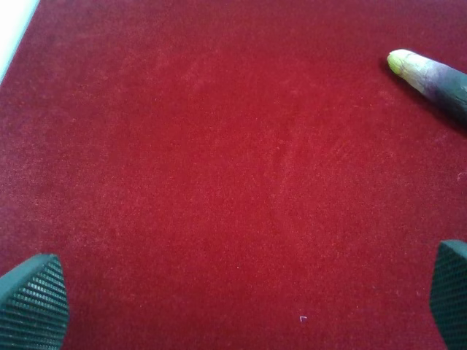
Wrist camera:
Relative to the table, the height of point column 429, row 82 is 0.025 meters.
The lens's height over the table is 0.354 meters.
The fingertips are 0.239 meters off the table.
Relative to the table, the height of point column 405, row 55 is 0.023 meters.
